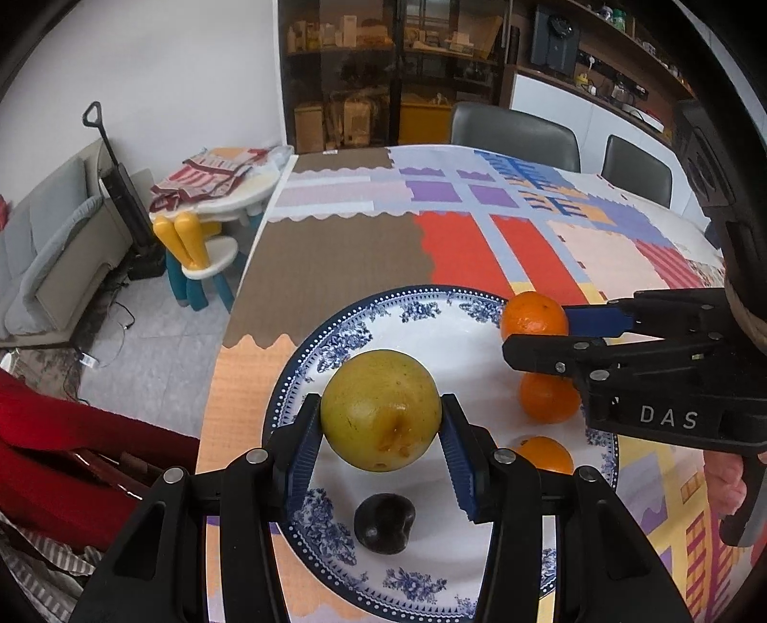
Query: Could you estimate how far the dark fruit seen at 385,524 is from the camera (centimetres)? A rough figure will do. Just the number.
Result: 10
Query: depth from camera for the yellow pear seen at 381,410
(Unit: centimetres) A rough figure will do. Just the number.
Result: 9
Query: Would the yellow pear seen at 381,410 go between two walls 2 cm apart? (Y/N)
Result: N
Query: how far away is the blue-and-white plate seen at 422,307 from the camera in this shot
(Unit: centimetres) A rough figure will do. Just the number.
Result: 21
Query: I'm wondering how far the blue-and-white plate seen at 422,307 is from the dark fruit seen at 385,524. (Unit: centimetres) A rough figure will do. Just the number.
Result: 14
